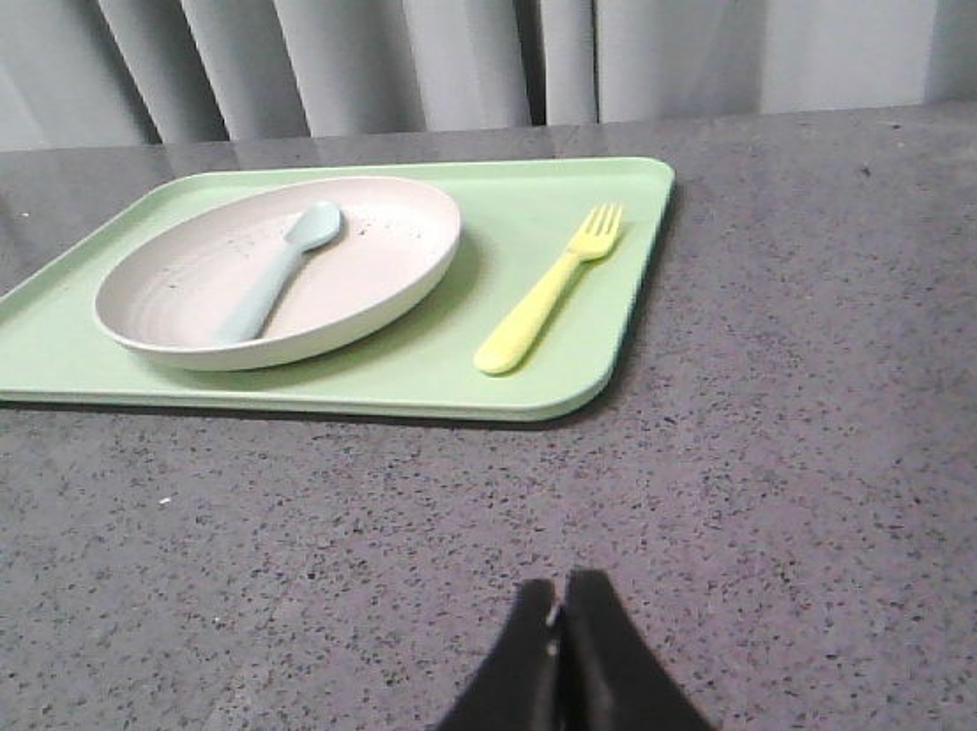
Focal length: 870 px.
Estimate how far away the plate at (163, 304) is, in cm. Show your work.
Actual size ≈ 18.8 cm
Edges: (100, 325), (459, 227)
Size in the image = √((459 - 100)² + (325 - 227)²) = 372 px
Depth = focal length · actual size / size in the image = 870 · 18.8 / 372 = 44.0 cm
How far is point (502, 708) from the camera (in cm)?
8.1
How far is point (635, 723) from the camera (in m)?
0.08
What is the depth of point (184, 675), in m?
0.29
